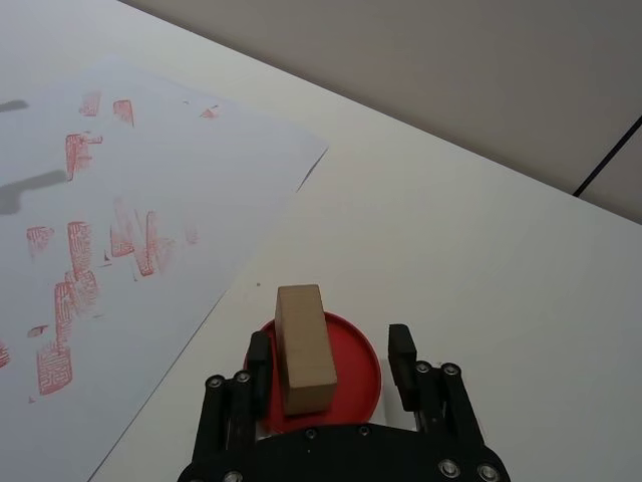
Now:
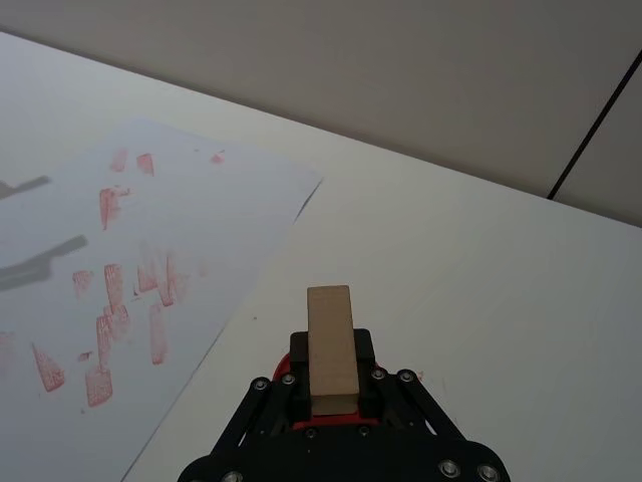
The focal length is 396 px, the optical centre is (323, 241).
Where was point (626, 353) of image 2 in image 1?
out of view
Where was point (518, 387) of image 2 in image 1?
[545, 393]
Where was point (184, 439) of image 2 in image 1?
[159, 439]
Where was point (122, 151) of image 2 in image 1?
[99, 91]
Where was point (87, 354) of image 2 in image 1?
[41, 329]
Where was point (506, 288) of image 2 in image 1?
[529, 282]
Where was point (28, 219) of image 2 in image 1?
out of view
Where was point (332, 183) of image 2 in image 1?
[341, 151]
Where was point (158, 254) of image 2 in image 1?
[137, 214]
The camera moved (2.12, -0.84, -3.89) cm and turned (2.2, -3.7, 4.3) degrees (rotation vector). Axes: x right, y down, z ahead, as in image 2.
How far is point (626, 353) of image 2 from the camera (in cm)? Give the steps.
In image 1: out of view, so can't triangulate
Estimated depth ≈ 26.0 cm
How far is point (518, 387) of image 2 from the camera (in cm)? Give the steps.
In image 1: (545, 393)
Lens distortion: small
With the camera's turn undone = (545, 393) rotated by (-2.2, 3.7, -4.3) degrees = (596, 398)
Parallax in x = 596 - 518 = 78 px
Pixels from centre = 596 - 323 = 273 px
Depth = (focal length * move right - pixels from centre * move ahead) / parallax = (396 * 2.12 - 273 * (-3.89)) / 78 = (839.52 - (-1061.97)) / 78 = 1901.49 / 78 = 24.4 cm
